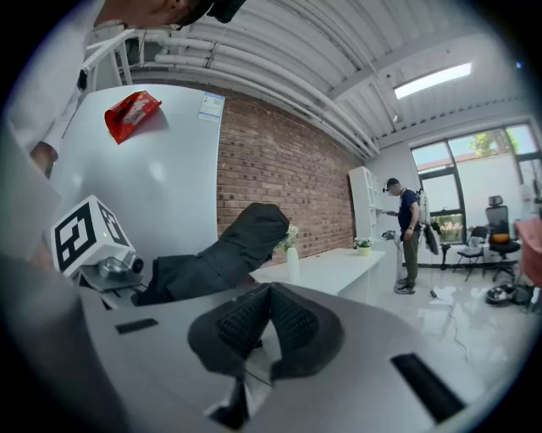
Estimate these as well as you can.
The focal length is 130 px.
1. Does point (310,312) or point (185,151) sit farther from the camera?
Given point (310,312) and point (185,151), the farther one from the lens is point (185,151).
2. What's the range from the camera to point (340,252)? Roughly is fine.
The distance from the camera to point (340,252) is 1.3m.
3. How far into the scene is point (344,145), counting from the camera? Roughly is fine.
In camera coordinates, point (344,145) has a depth of 2.1m.
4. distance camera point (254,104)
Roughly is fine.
The photo places point (254,104) at a depth of 1.1m.
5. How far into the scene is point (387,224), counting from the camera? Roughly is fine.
From where the picture was taken, point (387,224) is about 2.2m away.
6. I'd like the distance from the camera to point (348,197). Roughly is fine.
From where the picture was taken, point (348,197) is about 1.9m away.
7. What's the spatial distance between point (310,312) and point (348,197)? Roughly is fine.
Point (310,312) and point (348,197) sit about 2.3m from each other.
